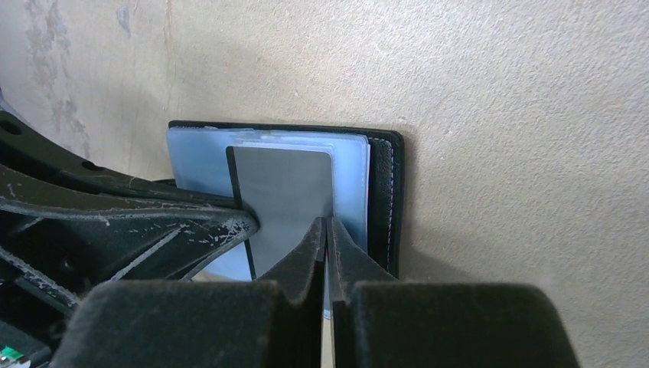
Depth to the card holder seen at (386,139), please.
About 12.3 cm from the camera.
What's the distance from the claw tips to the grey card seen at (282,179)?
Approximately 2.9 cm.
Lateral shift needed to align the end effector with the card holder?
2.2 cm right, more or less.
